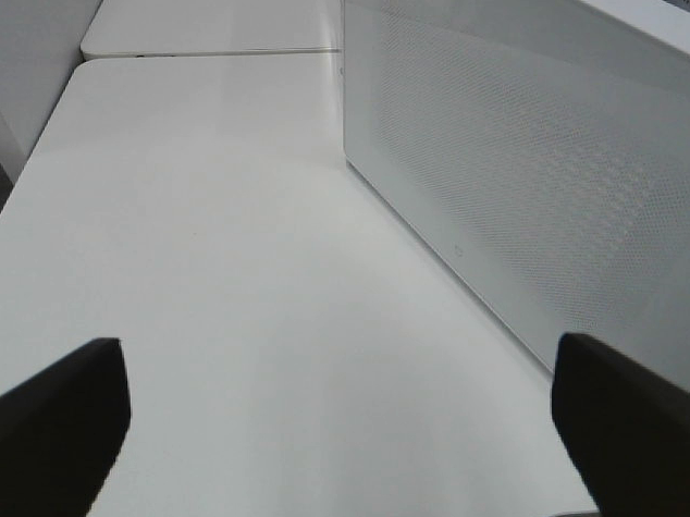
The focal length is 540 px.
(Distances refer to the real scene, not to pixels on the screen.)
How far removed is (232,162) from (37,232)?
18.6 cm

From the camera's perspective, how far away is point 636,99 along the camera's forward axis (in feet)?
0.807

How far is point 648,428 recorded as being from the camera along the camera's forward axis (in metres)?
0.091

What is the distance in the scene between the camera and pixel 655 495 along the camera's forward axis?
8.9cm

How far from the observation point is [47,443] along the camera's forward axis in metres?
0.091

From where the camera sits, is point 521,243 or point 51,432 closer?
point 51,432

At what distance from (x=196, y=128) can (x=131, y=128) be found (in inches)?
2.78

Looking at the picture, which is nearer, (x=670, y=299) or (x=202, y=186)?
(x=670, y=299)

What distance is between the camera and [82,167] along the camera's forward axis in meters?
0.540

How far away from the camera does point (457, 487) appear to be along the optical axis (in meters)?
0.346

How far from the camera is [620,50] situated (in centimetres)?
24.1

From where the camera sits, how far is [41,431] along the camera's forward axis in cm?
9.0

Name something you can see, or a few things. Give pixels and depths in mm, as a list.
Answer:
- white table [216, 271]: 455 mm

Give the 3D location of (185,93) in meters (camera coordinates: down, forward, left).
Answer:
(-0.192, 0.618, 0.185)

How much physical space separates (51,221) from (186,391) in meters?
0.228

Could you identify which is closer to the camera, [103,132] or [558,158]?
[558,158]

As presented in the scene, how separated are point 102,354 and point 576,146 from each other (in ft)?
0.850

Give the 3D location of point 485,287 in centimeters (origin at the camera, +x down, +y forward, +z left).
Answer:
(2.3, 42.4, -11.1)
